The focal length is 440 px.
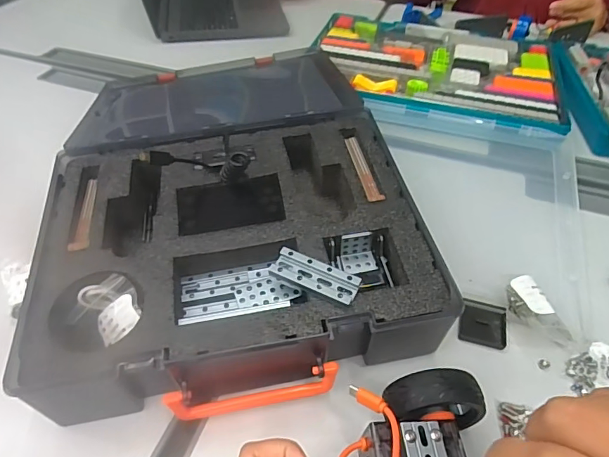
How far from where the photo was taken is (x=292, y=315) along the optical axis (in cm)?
30.5

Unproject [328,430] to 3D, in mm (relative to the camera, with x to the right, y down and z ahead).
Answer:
(17, 148, 325)

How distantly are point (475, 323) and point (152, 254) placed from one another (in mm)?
274

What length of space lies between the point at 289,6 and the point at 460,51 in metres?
0.371

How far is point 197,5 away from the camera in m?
0.838

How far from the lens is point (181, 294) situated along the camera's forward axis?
34.9 cm

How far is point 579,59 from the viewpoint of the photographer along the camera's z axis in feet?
2.158

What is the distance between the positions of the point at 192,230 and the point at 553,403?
27.8 centimetres

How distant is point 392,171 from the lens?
1.295ft

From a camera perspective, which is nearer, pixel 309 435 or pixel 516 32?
pixel 309 435

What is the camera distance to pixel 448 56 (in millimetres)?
655

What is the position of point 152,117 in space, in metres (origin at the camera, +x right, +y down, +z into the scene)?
(-0.178, -0.130, 0.519)

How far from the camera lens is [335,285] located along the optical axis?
1.041 feet

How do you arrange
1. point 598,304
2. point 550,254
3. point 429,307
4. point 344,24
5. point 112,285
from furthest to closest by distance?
1. point 344,24
2. point 550,254
3. point 598,304
4. point 112,285
5. point 429,307

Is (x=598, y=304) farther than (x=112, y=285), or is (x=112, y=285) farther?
(x=598, y=304)

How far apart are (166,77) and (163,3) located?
31.1 cm

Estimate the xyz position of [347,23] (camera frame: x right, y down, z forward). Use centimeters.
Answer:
(7.0, -33.7, 72.8)

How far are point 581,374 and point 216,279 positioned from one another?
0.297 metres

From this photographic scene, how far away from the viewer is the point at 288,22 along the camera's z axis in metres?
0.812

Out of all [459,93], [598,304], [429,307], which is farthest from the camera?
[459,93]

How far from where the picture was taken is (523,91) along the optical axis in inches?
22.85

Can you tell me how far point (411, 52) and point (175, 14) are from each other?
0.432m

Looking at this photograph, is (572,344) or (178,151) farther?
(178,151)
